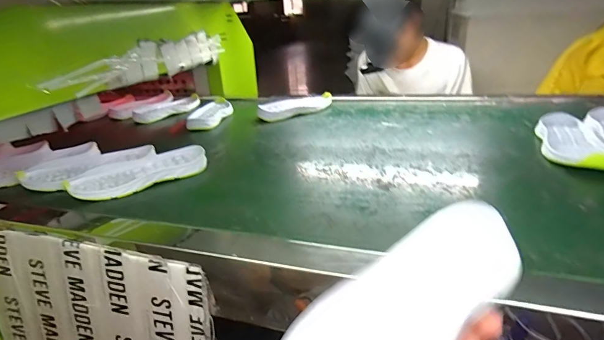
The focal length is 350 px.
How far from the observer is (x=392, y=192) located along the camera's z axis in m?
0.485

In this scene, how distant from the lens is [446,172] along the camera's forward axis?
53.6 cm

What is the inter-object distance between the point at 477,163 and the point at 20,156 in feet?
2.689

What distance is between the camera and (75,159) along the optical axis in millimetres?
623

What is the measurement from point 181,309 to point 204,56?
0.785 m

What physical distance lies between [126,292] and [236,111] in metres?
0.613

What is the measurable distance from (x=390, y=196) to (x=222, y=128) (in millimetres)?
507

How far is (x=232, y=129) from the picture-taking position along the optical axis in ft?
2.821

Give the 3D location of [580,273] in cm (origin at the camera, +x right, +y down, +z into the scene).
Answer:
(24.9, 9.2, 33.3)

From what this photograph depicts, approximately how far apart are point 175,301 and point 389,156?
0.396m

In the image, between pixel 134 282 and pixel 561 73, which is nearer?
pixel 134 282

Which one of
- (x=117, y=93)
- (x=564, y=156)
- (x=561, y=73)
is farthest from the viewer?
(x=561, y=73)

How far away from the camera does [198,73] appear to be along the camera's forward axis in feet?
3.617

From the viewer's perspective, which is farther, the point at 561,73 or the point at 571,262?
the point at 561,73

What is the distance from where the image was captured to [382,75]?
141.5cm

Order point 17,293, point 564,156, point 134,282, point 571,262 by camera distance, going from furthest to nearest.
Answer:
point 564,156
point 17,293
point 134,282
point 571,262

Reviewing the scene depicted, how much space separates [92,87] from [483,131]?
736mm

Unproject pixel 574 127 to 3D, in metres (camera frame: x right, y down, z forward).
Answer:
(0.476, -0.075, 0.646)

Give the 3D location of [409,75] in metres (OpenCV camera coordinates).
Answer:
(0.419, -0.374, 1.409)

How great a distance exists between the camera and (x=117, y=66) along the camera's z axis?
2.215 ft

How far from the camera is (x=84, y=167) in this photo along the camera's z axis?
60.7 cm

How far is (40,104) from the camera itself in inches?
21.21
